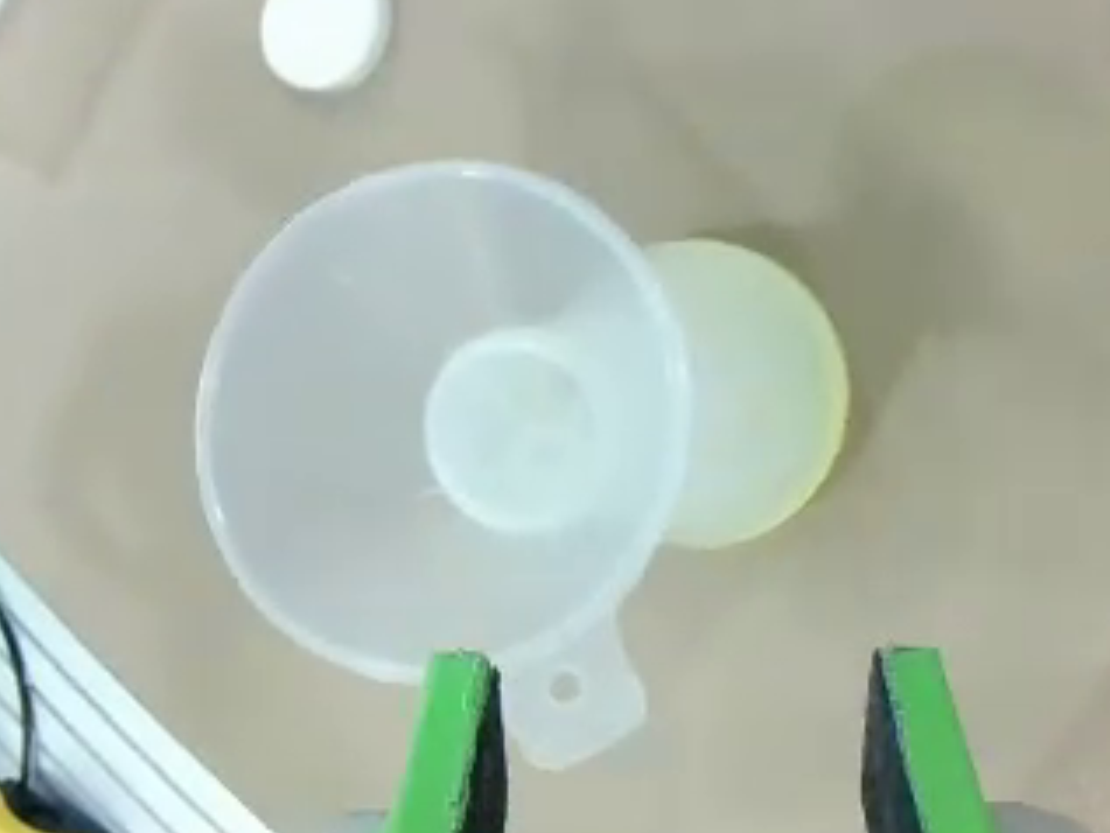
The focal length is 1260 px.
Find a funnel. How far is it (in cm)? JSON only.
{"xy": [456, 425], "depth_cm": 28.4}
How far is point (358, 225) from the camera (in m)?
0.247
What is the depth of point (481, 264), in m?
0.261
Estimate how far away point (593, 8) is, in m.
0.444
